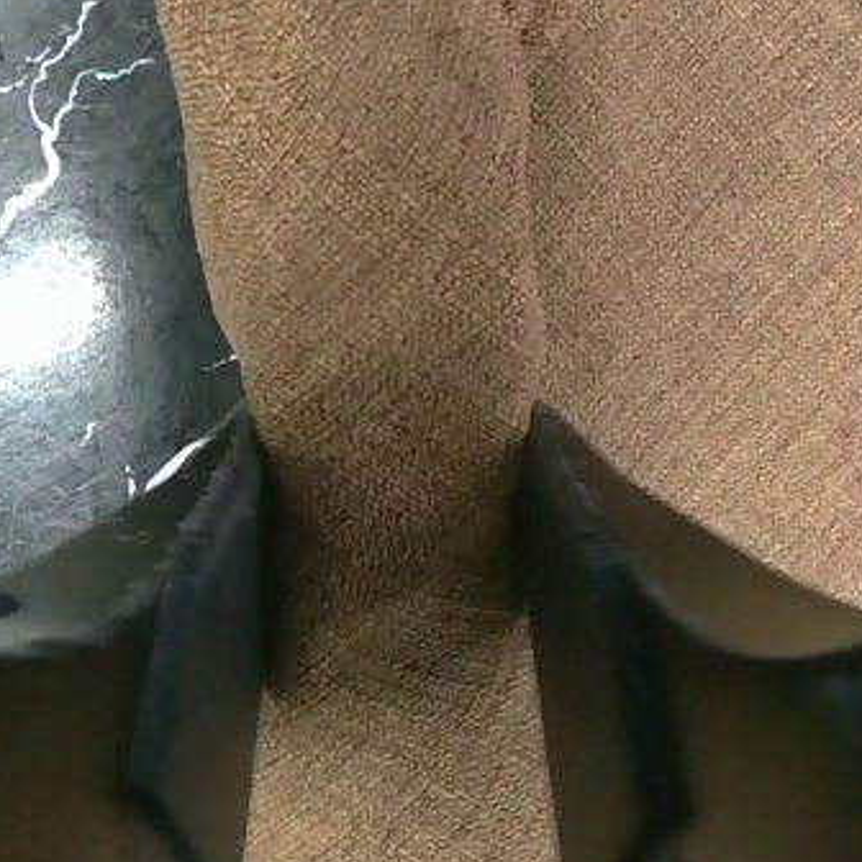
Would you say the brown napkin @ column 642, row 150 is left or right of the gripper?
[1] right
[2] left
1

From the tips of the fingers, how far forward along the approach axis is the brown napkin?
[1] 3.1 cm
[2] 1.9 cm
1

